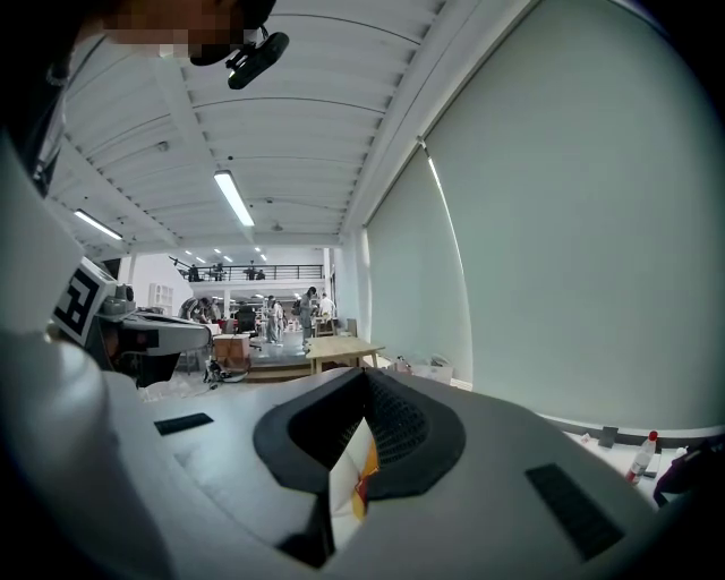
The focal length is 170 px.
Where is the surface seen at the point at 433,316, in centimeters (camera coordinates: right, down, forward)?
(58.9, 26.4, 135.0)

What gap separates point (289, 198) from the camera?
2.351 m

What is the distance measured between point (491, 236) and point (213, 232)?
4.442m

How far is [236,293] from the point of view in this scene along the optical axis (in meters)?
4.656

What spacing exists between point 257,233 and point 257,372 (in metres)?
2.775

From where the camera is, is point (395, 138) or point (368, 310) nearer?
point (395, 138)

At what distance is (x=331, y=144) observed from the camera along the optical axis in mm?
1532

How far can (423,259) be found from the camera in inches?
57.11

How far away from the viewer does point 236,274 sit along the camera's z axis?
4.679 metres

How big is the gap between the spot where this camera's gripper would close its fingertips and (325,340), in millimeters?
2454

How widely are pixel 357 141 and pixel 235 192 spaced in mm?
1498

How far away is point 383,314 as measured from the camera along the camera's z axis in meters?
2.298

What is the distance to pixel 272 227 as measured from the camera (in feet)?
8.184

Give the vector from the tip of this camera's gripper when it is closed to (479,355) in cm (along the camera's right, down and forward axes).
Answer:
(73.8, 38.5, 79.5)

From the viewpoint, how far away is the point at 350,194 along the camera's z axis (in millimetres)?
2460

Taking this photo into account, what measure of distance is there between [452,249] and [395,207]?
0.992m

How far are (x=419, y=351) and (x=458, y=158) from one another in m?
1.635

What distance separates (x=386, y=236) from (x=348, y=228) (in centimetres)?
123.1

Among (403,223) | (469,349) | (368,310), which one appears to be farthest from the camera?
(368,310)

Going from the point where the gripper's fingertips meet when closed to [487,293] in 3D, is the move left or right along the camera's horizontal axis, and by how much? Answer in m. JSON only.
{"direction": "right", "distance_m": 0.734}

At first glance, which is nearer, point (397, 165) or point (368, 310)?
point (397, 165)

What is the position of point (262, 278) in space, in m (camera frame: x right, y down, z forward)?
(-3.112, -0.212, 4.885)

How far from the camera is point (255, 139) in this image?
127.0 centimetres

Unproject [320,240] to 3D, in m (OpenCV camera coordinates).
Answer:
(-0.935, -0.978, 3.658)

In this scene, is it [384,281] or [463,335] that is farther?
[384,281]

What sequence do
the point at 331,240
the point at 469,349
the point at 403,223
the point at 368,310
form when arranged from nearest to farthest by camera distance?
the point at 469,349, the point at 403,223, the point at 368,310, the point at 331,240

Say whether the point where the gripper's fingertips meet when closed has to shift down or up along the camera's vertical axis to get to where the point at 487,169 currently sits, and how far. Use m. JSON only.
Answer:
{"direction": "up", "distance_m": 0.726}
